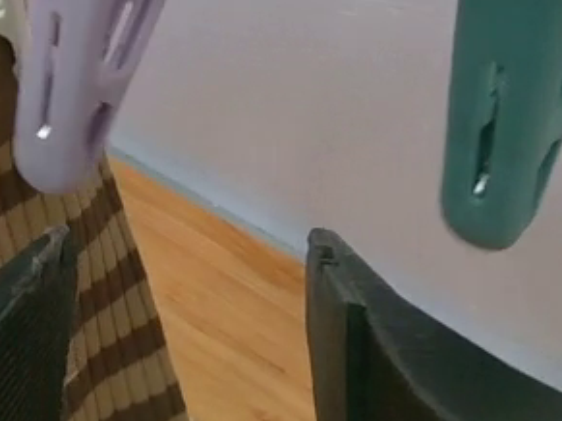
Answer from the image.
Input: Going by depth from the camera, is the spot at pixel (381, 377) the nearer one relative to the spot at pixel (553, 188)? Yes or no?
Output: Yes
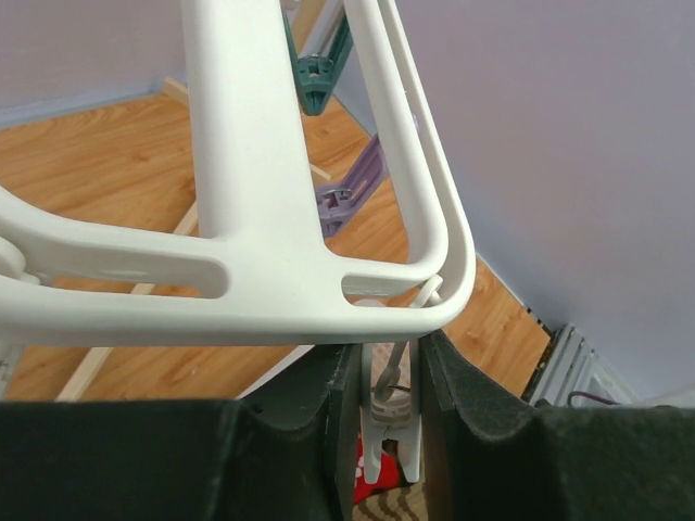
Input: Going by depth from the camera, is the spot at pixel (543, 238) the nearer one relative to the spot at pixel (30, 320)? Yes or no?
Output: No
